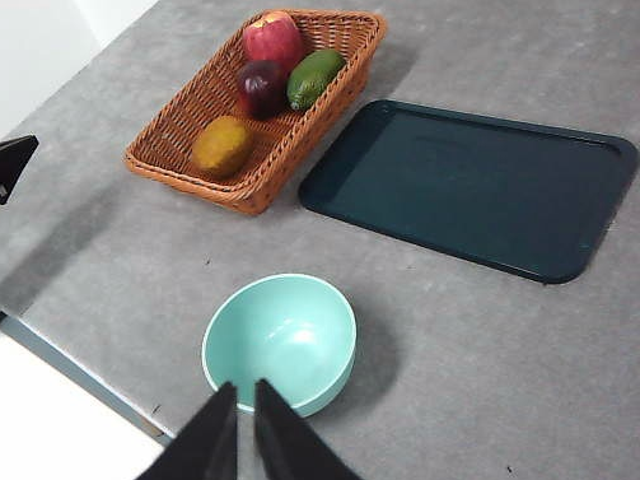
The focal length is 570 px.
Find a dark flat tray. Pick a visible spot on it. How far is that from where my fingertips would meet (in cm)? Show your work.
Where the fingertips would meet: pixel (247, 399), depth ≈ 12.3 cm
Dark flat tray: pixel (470, 187), depth ≈ 51.9 cm
Ahead = object depth - fingertip depth = 51.9 - 12.3 = 39.6 cm
Right of the fingertips ≈ 20.4 cm
Down from the fingertips ≈ -9.7 cm
Distance = √(ahead² + right² + down²) = √(39.6² + 20.4² + (-9.7)²) = 45.6 cm
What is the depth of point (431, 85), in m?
0.63
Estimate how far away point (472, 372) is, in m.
0.42
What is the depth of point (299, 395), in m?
0.45
